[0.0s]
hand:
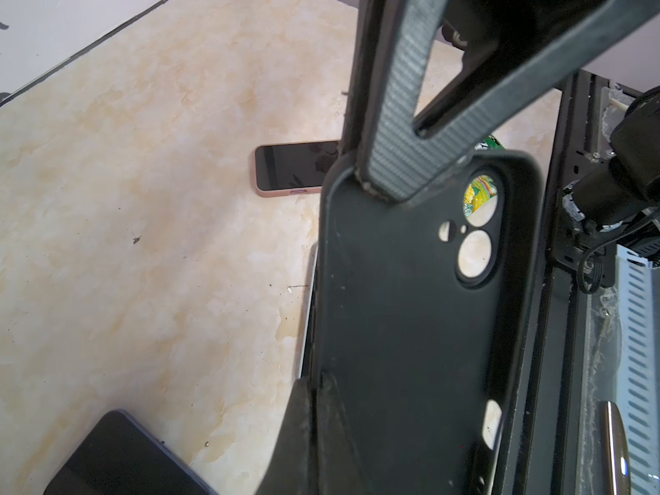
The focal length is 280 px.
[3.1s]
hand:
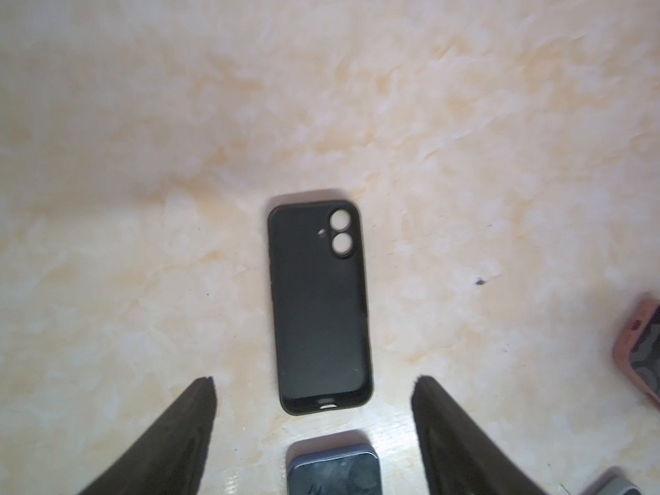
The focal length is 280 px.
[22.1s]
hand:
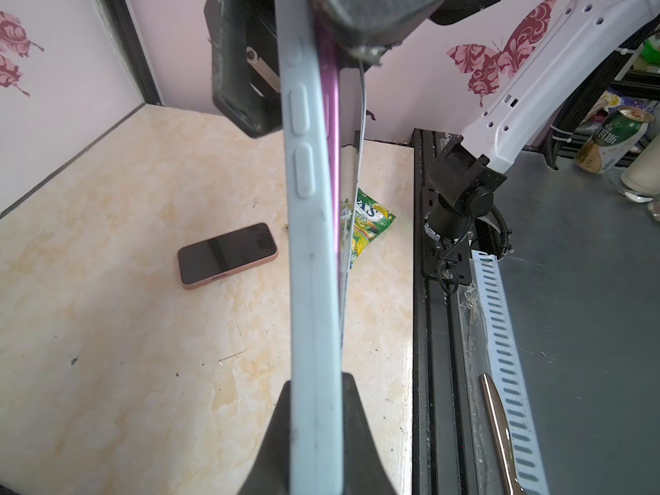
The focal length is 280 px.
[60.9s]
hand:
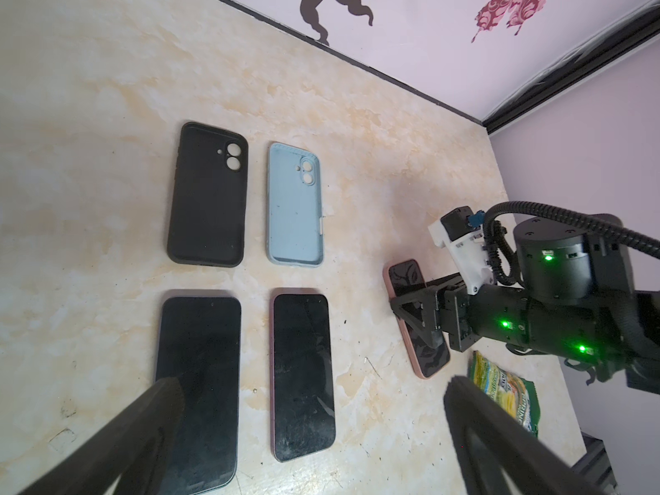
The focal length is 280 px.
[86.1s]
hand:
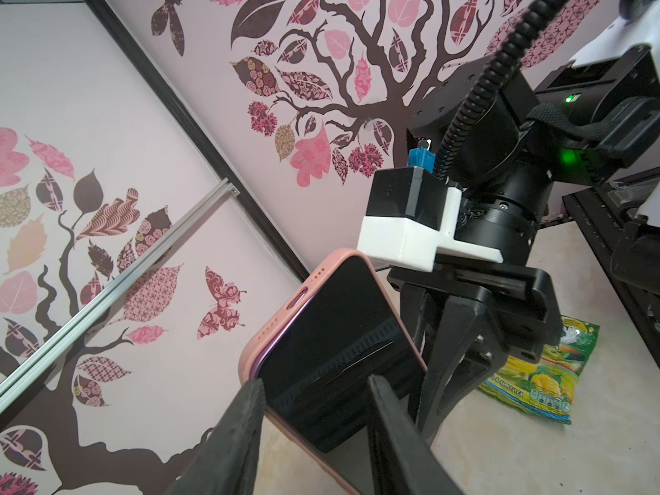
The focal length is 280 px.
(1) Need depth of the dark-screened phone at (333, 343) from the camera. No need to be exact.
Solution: roughly 13 cm
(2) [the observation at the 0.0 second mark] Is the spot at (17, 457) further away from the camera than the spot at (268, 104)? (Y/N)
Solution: N
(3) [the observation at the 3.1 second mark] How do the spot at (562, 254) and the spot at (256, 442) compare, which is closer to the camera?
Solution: the spot at (256, 442)
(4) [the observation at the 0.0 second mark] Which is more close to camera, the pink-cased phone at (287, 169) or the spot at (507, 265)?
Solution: the spot at (507, 265)
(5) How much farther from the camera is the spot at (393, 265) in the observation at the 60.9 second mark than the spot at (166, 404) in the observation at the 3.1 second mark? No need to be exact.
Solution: 22 cm
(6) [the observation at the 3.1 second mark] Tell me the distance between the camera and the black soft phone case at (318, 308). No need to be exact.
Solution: roughly 23 cm
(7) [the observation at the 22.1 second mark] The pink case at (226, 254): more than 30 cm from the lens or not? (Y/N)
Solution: Y
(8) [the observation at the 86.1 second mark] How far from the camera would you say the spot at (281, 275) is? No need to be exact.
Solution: roughly 97 cm
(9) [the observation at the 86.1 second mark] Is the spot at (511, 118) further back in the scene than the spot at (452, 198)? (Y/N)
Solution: Y
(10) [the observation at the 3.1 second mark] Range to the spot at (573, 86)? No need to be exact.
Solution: roughly 29 cm
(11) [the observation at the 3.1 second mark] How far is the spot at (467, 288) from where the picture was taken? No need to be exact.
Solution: roughly 26 cm
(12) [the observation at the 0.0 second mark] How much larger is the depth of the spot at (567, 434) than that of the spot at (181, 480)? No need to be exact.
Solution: roughly 6 cm
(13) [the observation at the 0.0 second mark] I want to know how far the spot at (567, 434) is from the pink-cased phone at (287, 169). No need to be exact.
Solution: roughly 38 cm
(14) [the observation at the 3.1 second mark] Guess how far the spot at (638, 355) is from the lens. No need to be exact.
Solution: roughly 28 cm
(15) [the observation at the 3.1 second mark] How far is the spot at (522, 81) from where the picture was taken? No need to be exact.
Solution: roughly 28 cm
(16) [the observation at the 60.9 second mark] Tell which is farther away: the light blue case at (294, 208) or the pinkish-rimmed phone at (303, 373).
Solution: the light blue case
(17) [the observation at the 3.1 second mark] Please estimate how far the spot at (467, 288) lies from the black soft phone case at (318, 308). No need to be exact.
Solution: roughly 13 cm
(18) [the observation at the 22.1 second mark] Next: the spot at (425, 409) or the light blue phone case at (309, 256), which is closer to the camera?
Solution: the light blue phone case at (309, 256)
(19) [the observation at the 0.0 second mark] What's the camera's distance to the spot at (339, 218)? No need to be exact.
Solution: roughly 8 cm
